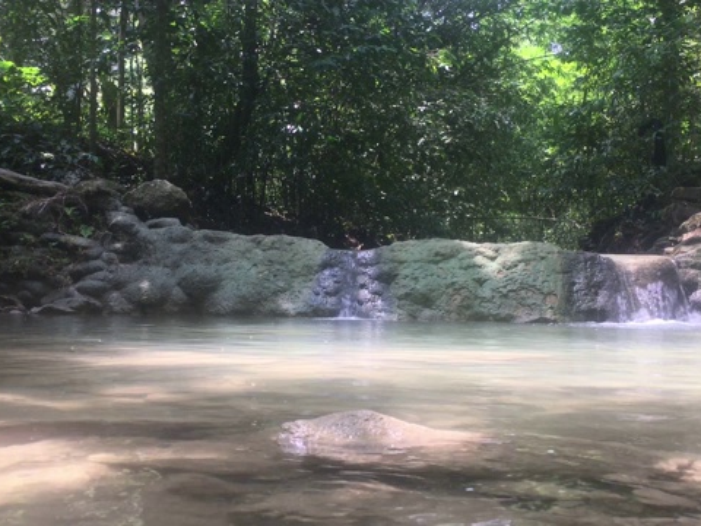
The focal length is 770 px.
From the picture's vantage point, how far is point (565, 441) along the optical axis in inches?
84.2

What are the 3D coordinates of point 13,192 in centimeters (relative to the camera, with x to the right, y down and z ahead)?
(-445, -94, 1034)

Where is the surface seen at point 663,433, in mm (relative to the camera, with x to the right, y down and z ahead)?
(942, 512, 2271)

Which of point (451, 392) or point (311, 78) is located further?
point (311, 78)

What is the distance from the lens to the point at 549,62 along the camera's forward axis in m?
17.3

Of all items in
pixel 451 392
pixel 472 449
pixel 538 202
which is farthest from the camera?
pixel 538 202

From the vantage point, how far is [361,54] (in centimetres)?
1178

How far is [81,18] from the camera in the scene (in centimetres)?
1234

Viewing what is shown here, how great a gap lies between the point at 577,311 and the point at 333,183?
5.45 metres

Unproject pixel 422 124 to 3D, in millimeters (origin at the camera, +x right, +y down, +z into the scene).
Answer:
(1188, -2264, 12540)

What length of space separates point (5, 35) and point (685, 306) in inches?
462

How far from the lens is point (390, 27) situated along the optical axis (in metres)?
12.5

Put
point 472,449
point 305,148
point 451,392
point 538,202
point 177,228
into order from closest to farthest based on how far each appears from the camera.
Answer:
1. point 472,449
2. point 451,392
3. point 177,228
4. point 305,148
5. point 538,202

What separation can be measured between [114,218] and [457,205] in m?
6.84

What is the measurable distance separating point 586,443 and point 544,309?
705 cm

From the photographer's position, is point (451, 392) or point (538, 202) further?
point (538, 202)

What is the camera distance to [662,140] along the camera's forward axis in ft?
44.2

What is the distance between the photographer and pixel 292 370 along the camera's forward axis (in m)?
3.79

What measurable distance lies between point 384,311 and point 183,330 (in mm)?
3291

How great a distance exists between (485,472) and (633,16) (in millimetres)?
13348

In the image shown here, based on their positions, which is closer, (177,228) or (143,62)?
(177,228)

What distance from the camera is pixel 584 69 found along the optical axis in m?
16.4

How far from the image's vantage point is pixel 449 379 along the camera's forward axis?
139 inches
